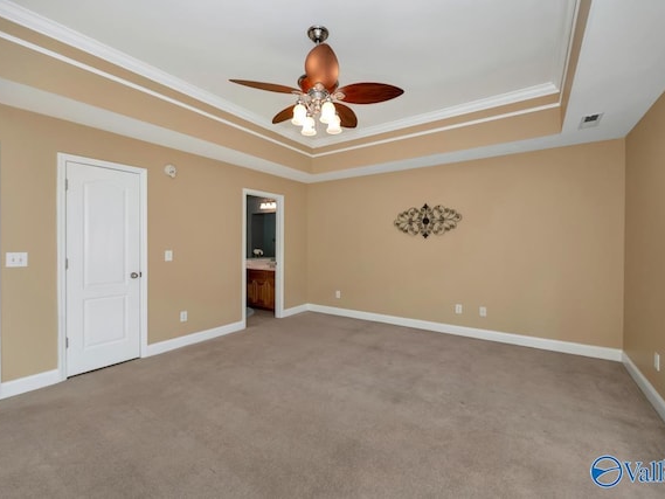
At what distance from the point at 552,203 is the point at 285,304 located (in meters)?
4.22

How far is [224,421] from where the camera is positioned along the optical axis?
2292 millimetres

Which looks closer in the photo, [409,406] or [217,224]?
[409,406]

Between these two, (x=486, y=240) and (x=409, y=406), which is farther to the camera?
(x=486, y=240)

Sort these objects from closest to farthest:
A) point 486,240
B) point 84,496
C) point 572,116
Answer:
point 84,496
point 572,116
point 486,240

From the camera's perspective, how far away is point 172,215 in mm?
3815

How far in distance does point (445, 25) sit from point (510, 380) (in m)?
3.16

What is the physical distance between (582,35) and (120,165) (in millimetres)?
4089

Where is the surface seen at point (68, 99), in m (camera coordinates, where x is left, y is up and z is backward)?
(2.14, 1.21, -2.54)

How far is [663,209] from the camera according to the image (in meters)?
2.33

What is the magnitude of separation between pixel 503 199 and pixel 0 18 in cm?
504

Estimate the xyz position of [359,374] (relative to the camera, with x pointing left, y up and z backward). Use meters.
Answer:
(-0.27, -1.26, -3.10)

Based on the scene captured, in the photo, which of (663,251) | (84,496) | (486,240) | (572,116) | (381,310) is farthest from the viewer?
(381,310)

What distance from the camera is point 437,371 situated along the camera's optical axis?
3.16 m

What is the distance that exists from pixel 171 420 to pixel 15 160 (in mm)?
2556

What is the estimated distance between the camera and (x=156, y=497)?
1615 mm

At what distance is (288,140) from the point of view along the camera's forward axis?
466cm

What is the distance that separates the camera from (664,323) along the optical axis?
229 centimetres

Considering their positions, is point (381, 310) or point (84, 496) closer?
point (84, 496)

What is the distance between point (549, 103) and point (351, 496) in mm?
3918

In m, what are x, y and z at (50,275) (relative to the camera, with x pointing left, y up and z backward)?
(2.61, -0.24, -2.90)

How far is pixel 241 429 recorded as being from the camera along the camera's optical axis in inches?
86.2

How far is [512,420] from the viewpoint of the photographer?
2.28 meters
